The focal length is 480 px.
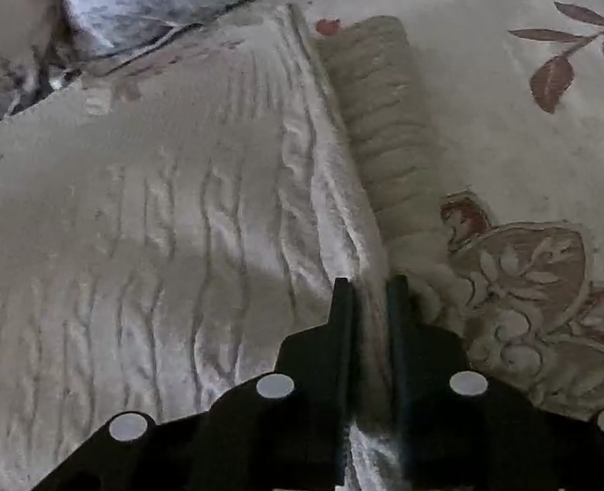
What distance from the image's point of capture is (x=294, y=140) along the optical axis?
186 millimetres

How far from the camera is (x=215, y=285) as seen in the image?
0.538ft

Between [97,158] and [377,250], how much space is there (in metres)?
0.172

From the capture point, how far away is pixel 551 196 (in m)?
0.150

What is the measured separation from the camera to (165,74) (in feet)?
0.892

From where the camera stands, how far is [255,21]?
28.7 cm

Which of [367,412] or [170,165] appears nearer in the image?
[367,412]

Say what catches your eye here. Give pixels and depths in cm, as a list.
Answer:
- ribbed sleeve (388, 119): 17.8 cm
- sweater (101, 274): 18.7 cm

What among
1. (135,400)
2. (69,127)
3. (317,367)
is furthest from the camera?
(69,127)

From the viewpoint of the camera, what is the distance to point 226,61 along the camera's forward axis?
0.258m

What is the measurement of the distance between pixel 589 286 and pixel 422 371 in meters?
0.079

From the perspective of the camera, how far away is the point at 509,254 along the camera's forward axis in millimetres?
145

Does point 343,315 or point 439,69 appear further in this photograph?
point 439,69

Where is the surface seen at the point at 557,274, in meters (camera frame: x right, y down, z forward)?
(0.079, 0.011, 0.135)

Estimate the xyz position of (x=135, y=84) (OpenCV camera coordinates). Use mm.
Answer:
(-107, -96, 275)

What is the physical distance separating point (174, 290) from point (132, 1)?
0.222 meters

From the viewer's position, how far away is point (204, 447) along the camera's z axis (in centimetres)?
7.0

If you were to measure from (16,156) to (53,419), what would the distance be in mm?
196
